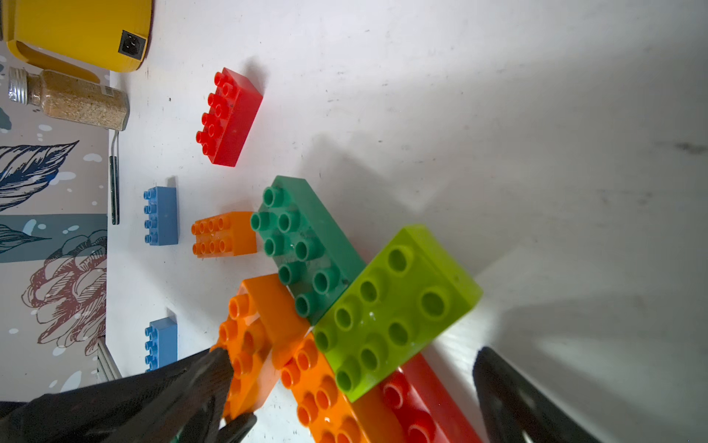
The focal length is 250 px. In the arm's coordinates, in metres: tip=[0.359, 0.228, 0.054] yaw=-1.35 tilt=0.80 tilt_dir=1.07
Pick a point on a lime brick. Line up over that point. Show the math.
Lime brick: pixel (395, 311)
Where the gripper would land: (353, 360)
Offset right in the image: about 0.017 m
Offset up in the image: about 0.021 m
Image right, in the arm's axes = (cos(yaw), sin(yaw)) = (cos(-1.35), sin(-1.35)) = (0.219, -0.976)
Image up, in the arm's axes = (-sin(yaw), cos(yaw)) = (0.976, 0.219)
Move = offset right * image right + offset up * image up = 0.017 * (0.219, -0.976) + 0.021 * (0.976, 0.219) = (0.024, -0.012) m
Goal = tip + move = (0.359, 0.228) + (0.024, -0.012) = (0.383, 0.216) m
Length of the move = sqrt(0.024^2 + (-0.012)^2) = 0.027 m
Lined up before moving (within 0.02 m)? 0.027 >= 0.02, so no
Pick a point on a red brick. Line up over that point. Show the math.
Red brick: pixel (417, 421)
Where the gripper would land: (353, 360)
Offset right in the image: about 0.018 m
Offset up in the image: about -0.024 m
Image right, in the arm's axes = (cos(yaw), sin(yaw)) = (cos(-1.35), sin(-1.35)) = (0.219, -0.976)
Image up, in the arm's axes = (-sin(yaw), cos(yaw)) = (0.976, 0.219)
Move = offset right * image right + offset up * image up = 0.018 * (0.219, -0.976) + (-0.024) * (0.976, 0.219) = (-0.019, -0.023) m
Goal = tip + move = (0.359, 0.228) + (-0.019, -0.023) = (0.340, 0.205) m
Length of the move = sqrt((-0.019)^2 + (-0.023)^2) = 0.030 m
Lined up before moving (within 0.02 m)? 0.030 >= 0.02, so no
